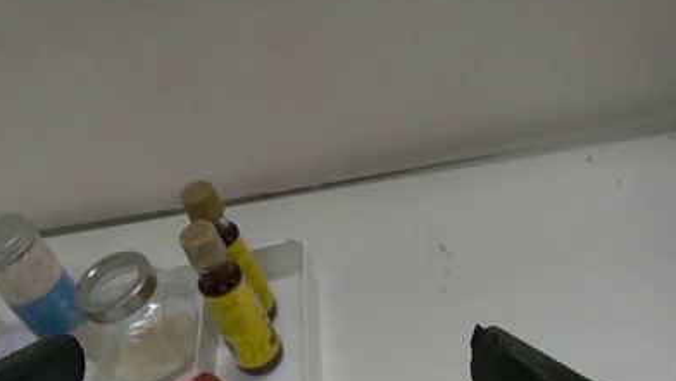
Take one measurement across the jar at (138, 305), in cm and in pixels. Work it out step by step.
Physical span ≈ 11.5 cm
Endpoints: (121, 251), (162, 380)
Apparent span = √((162 - 121)² + (380 - 251)²) = 135 px
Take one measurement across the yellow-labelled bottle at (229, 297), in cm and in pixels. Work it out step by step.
Physical span ≈ 3.8 cm
Endpoints: (207, 310), (249, 287)
Apparent span = √((249 - 207)² + (310 - 287)²) = 48 px
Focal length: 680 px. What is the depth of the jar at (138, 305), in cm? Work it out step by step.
Depth = focal length · physical span / apparent span = 680 · 11.5 / 135 = 57.9 cm
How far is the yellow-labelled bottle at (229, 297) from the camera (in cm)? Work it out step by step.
Depth = focal length · physical span / apparent span = 680 · 3.8 / 48 = 53.8 cm
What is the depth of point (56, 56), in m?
0.69
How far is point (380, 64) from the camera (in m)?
0.67
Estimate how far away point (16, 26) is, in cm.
67.4
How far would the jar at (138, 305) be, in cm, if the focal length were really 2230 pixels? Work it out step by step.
Depth = focal length · physical span / apparent span = 2230 · 11.5 / 135 = 190.0 cm
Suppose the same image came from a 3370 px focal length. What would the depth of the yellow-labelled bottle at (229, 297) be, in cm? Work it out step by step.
Depth = focal length · physical span / apparent span = 3370 · 3.8 / 48 = 266.8 cm
